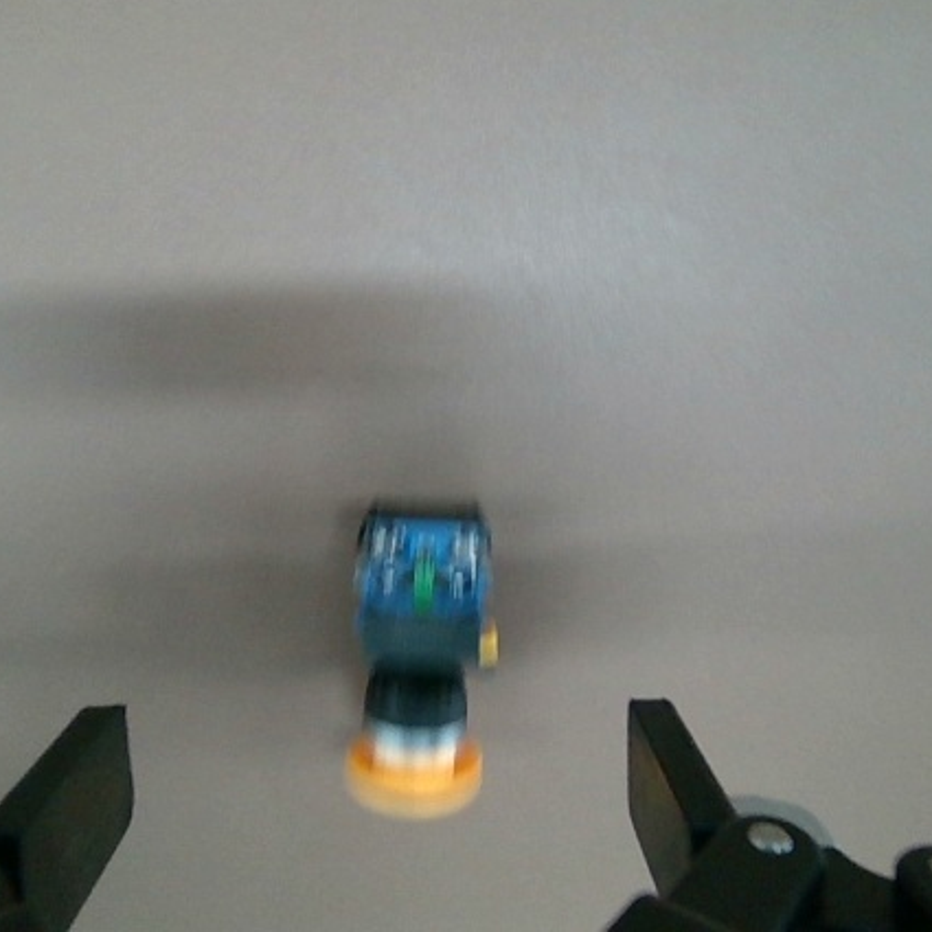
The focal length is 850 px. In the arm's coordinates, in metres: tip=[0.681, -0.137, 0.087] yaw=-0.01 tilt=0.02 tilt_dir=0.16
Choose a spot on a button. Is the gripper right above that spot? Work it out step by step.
Button: pixel (415, 672)
Where the gripper would land: (388, 608)
Offset right in the picture ≈ 0.007 m
Offset up in the picture ≈ -0.021 m
Picture right, in the arm's axes = (cos(yaw), sin(yaw)) = (cos(-0.01), sin(-0.01)) = (1.000, -0.010)
Picture up, in the arm's axes = (-sin(yaw), cos(yaw)) = (0.010, 1.000)
Move = offset right · picture right + offset up · picture up = 0.007 · (1.000, -0.010) + (-0.021) · (0.010, 1.000) = (0.007, -0.021) m
New position = tip + move = (0.681, -0.137) + (0.007, -0.021) = (0.688, -0.158) m
Distance to move = √(0.007² + (-0.021)²) = 0.022 m
Lined up (within 0.02 m)? 0.022 ≥ 0.02, so no
